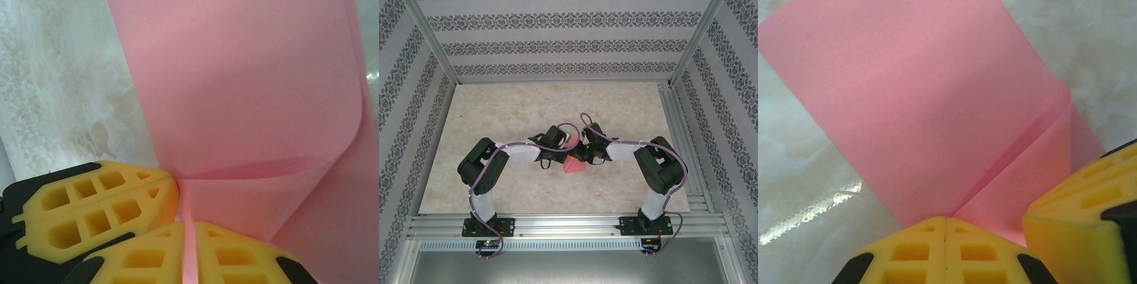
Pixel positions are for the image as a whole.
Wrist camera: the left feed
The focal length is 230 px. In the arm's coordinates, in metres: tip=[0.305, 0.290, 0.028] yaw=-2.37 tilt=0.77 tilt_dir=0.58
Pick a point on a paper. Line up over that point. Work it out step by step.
Paper: pixel (248, 95)
Going straight down, the gripper lands at: (215, 214)
Offset right in the image ≈ 0.012 m
Offset up in the image ≈ 0.054 m
Image right, in the arm's axes = (cos(yaw), sin(yaw)) = (cos(-2.37), sin(-2.37)) = (-0.717, -0.697)
Image up, in the arm's axes = (-sin(yaw), cos(yaw)) = (0.697, -0.717)
Move = offset right × image right + offset up × image up = 0.012 × (-0.717, -0.697) + 0.054 × (0.697, -0.717) = (0.029, -0.047) m
Target = tip + move = (0.305, 0.290) + (0.029, -0.047) = (0.334, 0.243) m
Length of the move = √(0.029² + (-0.047)²) = 0.055 m
Lined up before moving (within 0.02 m)? 0.055 ≥ 0.02, so no
